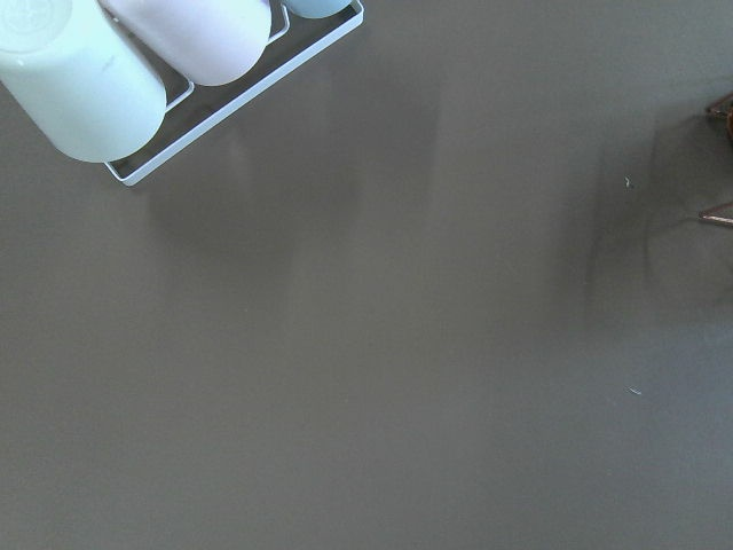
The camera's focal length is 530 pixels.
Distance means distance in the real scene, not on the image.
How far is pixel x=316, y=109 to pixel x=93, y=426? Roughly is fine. Straight-line distance, pixel x=316, y=109 to pixel x=93, y=426: 29 cm.
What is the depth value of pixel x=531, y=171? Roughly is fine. From the viewpoint of this photo, pixel x=531, y=171 is 42 cm away.
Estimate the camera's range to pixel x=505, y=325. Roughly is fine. The depth of pixel x=505, y=325 is 41 cm.
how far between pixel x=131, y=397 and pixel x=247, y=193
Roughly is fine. The distance of pixel x=131, y=397 from pixel x=247, y=193 is about 17 cm.
